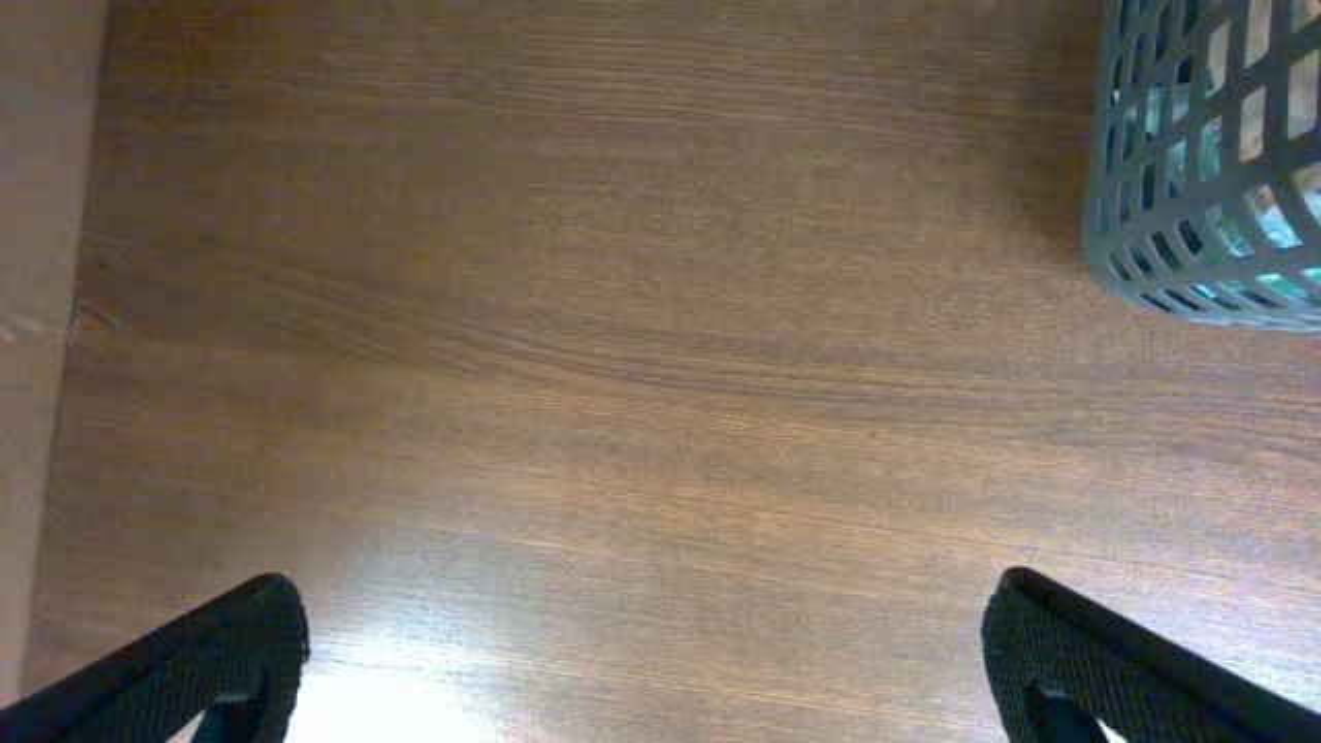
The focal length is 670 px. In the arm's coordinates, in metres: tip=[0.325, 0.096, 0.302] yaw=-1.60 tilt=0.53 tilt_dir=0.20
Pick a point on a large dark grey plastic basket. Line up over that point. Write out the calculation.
Large dark grey plastic basket: pixel (1208, 256)
Going straight down, the gripper lands at: (731, 459)
Error right in the image ~ 0.187 m
Error up in the image ~ 0.090 m
Image right, in the arm's axes = (cos(yaw), sin(yaw)) = (cos(-1.60), sin(-1.60)) = (-0.029, -1.000)
Image up, in the arm's axes = (-sin(yaw), cos(yaw)) = (1.000, -0.029)
Move = error right * image right + error up * image up = 0.187 * (-0.029, -1.000) + 0.090 * (1.000, -0.029) = (0.085, -0.190) m
Goal = tip + move = (0.325, 0.096) + (0.085, -0.190) = (0.410, -0.094) m
Length of the move = sqrt(0.085**2 + (-0.190)**2) = 0.208 m
Lined up before the move (within 0.02 m)? 0.208 >= 0.02, so no
